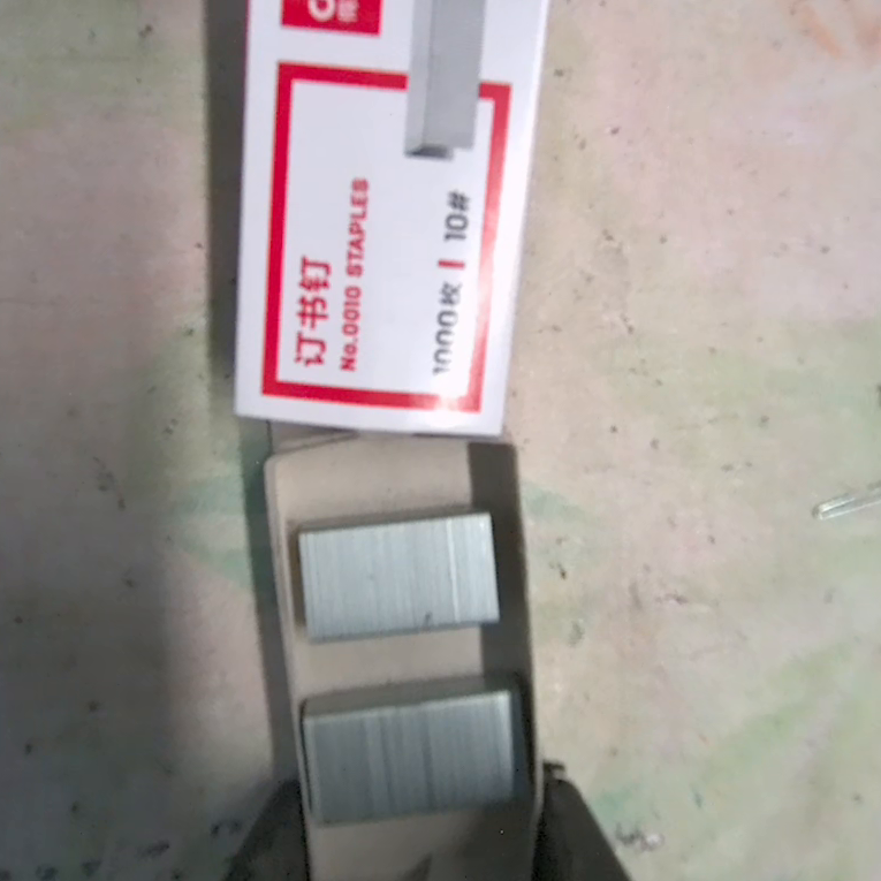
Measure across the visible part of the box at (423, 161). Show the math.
Real span ≈ 3.1 cm
Edges: (243, 143), (529, 172)
Span in the image = √((529 − 243)² + (172 − 143)²) = 287 px
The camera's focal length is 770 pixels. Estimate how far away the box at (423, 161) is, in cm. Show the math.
Depth = focal length × real span / span in the image = 770 × 3.1 / 287 = 8.3 cm
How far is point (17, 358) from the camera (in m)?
0.098
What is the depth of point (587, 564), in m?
0.099
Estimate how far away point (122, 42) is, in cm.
9.8
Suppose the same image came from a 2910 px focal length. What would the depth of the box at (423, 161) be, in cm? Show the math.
Depth = focal length × real span / span in the image = 2910 × 3.1 / 287 = 31.4 cm
